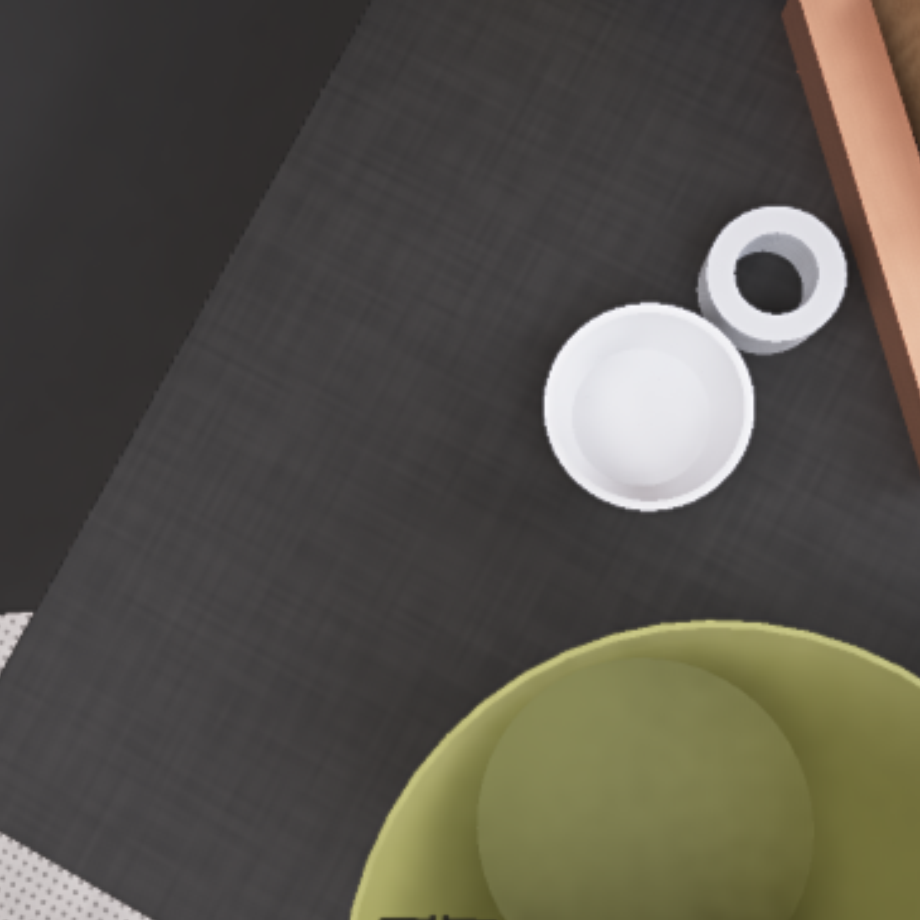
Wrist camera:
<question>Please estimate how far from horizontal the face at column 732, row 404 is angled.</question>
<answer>around 70°</answer>
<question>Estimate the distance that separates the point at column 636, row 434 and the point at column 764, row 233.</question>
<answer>around 9.0 cm</answer>
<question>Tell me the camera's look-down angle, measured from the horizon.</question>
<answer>around 81°</answer>
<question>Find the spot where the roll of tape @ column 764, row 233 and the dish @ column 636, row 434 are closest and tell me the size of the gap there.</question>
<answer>around 0.8 cm</answer>
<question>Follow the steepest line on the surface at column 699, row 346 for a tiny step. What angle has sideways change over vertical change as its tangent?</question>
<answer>around 20°</answer>
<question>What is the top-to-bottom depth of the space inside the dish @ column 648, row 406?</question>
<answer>around 2.2 cm</answer>
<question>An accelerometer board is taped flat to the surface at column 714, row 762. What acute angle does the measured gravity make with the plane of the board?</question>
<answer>around 90°</answer>
